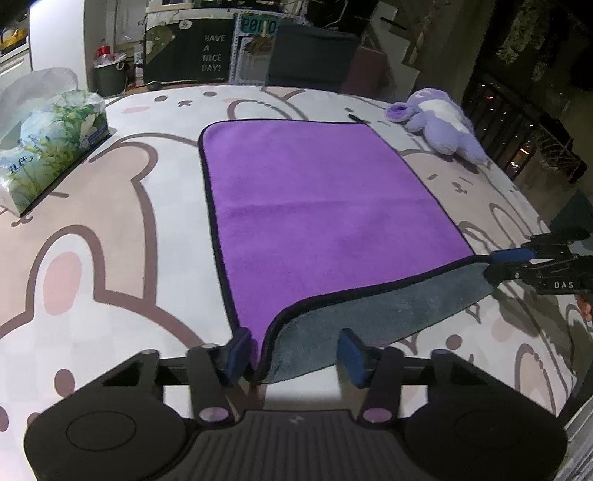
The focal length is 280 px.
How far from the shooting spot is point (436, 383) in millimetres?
74

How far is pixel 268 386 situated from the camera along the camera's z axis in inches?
6.83

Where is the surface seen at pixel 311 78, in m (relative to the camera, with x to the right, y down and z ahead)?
(0.069, -0.839, 1.001)

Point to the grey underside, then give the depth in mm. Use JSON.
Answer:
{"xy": [370, 314], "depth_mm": 195}

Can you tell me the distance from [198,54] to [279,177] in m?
1.89

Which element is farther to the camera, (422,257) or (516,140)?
(516,140)

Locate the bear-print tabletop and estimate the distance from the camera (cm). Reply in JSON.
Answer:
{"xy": [111, 259], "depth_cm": 19.7}

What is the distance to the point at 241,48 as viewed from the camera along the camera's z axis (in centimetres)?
140.3

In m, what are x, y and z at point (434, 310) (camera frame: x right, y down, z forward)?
(0.120, 0.035, 0.215)

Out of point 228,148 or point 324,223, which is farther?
point 228,148

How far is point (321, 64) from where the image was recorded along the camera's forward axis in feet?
3.11

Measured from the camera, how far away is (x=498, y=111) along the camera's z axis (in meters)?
1.91

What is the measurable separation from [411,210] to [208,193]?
23.4 centimetres

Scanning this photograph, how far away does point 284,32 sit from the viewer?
0.77 m

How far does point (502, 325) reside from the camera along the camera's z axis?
0.25 metres

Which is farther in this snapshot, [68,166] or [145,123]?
[145,123]

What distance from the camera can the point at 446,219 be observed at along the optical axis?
324 millimetres

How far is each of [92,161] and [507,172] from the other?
122.23 inches

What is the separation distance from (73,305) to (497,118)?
3295mm
